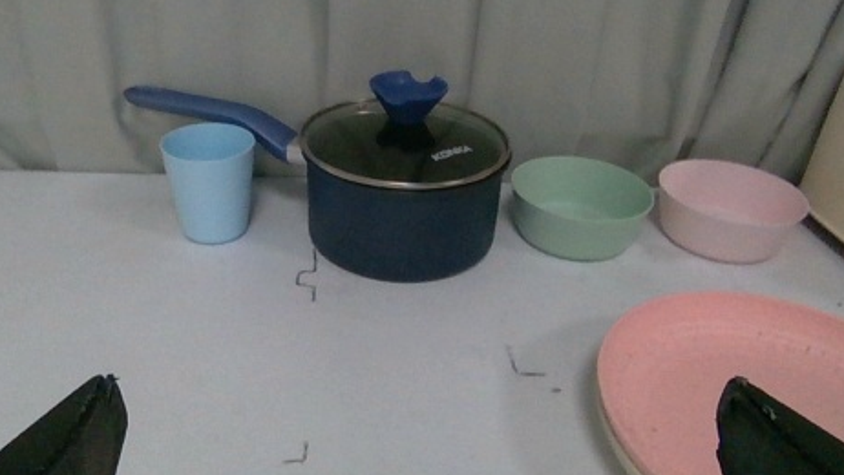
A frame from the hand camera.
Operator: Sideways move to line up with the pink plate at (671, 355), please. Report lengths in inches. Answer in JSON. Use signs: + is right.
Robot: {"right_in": 8.3}
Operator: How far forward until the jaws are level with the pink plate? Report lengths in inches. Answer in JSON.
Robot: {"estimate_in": 11.6}
